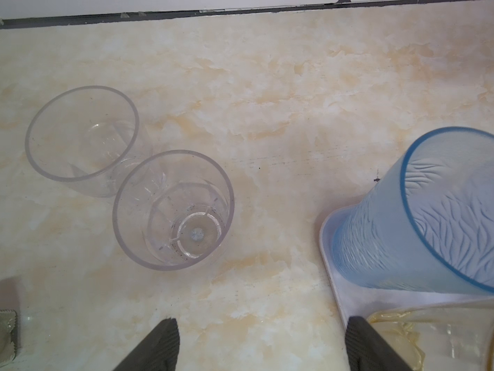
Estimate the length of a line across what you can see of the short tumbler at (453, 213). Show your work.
Real size ~ 8.4 cm
Edges: (448, 292), (460, 127)
Size in the image = sqrt((460 - 448)**2 + (292 - 127)**2) = 165 px
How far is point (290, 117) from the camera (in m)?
0.30
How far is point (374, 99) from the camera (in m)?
0.32
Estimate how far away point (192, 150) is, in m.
0.28
